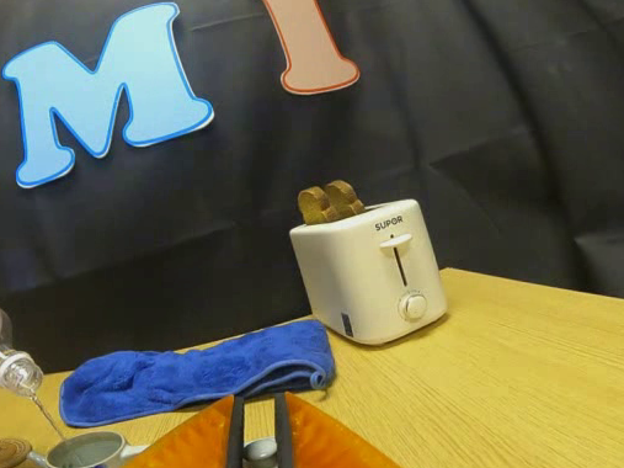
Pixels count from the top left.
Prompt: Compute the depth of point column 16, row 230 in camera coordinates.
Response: 0.540 m or so.

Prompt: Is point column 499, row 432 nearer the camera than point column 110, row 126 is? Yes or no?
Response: yes

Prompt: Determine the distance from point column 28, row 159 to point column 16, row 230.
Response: Around 0.146 m.

